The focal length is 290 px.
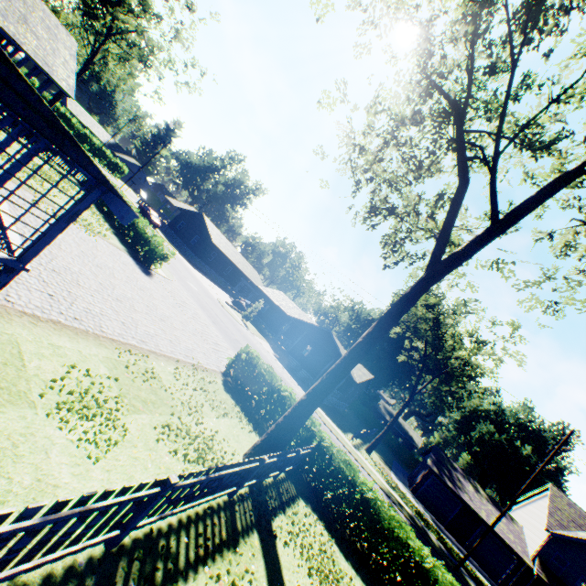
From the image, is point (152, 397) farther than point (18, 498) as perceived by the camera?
Yes

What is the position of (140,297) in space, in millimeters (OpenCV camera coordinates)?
(-7280, 197, 13992)

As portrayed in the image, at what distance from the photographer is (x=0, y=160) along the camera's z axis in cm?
1397

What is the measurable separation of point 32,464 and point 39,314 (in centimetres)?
423

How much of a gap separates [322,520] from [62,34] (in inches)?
939

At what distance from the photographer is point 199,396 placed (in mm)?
10398

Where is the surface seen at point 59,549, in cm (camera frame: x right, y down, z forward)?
(-302, 332, 378)

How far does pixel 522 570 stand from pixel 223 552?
36.6 metres

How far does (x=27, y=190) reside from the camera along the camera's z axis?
13.5m

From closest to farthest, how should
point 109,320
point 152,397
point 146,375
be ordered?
point 152,397 < point 146,375 < point 109,320

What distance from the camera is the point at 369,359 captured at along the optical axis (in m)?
53.4

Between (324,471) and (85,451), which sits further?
(324,471)

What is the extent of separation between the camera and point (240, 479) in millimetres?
7145

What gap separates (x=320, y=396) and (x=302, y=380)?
2666 cm

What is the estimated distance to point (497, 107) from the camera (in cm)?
1014

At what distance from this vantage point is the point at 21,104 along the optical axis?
14.9ft

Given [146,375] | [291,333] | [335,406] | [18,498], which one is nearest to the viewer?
[18,498]

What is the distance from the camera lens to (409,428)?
63.9 m

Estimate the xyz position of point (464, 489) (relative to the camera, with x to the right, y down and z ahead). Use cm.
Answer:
(1813, 2074, 3094)

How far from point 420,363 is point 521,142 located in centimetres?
5276

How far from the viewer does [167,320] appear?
46.7 ft

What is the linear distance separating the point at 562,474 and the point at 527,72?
82.7 m
